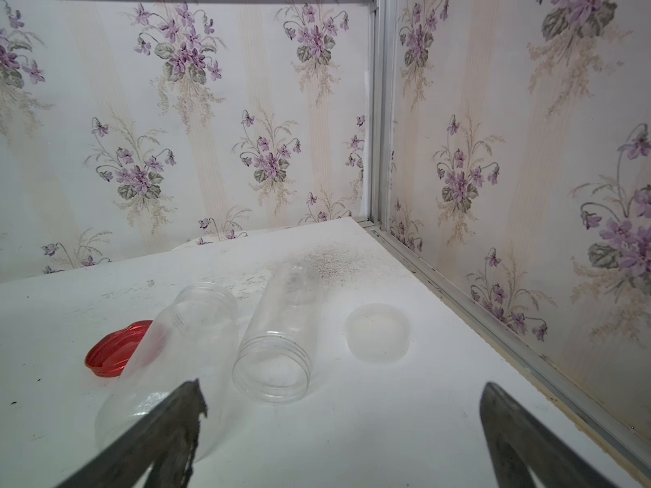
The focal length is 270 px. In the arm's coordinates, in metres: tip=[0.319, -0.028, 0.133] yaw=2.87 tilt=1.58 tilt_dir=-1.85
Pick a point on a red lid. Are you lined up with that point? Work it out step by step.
Red lid: at (108, 356)
Going straight down, the gripper lands: below the picture
Offset right in the picture ≈ -0.230 m
Offset up in the picture ≈ 0.129 m
Picture right, in the arm's axes = (cos(yaw), sin(yaw)) = (cos(2.87), sin(2.87)) = (-0.963, 0.268)
Picture up, in the arm's axes = (-sin(yaw), cos(yaw)) = (-0.268, -0.963)
Move = offset right · picture right + offset up · picture up = -0.230 · (-0.963, 0.268) + 0.129 · (-0.268, -0.963) = (0.187, -0.186) m
Goal = tip + move = (0.319, -0.028) + (0.187, -0.186) = (0.506, -0.214) m
Length of the move = √(0.187² + (-0.186)²) = 0.264 m
Lined up (within 0.02 m)? 0.264 ≥ 0.02, so no
